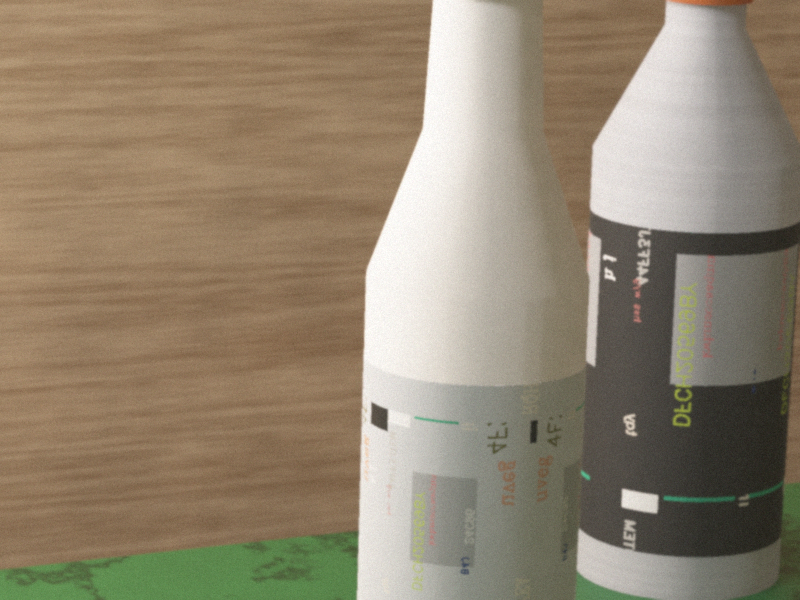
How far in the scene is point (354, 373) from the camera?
4.327ft

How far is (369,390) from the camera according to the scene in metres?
0.75

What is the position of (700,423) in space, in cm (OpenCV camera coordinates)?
(9.7, 4.0, 90.3)

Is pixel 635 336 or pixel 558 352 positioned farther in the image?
pixel 635 336

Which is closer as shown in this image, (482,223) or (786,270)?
(482,223)

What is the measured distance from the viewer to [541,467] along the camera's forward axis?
0.74 meters

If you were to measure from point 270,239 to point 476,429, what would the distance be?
565mm

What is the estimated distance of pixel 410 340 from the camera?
73.0cm

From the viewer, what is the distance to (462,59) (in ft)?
2.38

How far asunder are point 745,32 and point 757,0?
470 mm

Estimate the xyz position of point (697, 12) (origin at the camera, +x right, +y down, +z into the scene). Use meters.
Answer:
(0.095, -0.092, 0.896)

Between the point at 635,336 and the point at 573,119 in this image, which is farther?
the point at 573,119

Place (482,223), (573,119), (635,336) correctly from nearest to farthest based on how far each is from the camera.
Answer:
1. (482,223)
2. (635,336)
3. (573,119)

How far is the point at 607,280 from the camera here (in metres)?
0.91

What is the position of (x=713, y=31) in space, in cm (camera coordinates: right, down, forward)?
(10.1, -8.6, 89.7)

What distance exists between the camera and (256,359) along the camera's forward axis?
129.6 cm

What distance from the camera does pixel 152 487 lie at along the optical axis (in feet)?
4.23

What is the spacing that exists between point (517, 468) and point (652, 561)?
19.4 centimetres

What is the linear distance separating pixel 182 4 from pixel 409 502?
546mm

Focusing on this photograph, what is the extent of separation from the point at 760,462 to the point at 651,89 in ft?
0.42

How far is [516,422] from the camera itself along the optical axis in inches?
28.78

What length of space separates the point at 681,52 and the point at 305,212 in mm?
417

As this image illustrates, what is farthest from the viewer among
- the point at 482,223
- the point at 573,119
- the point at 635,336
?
the point at 573,119
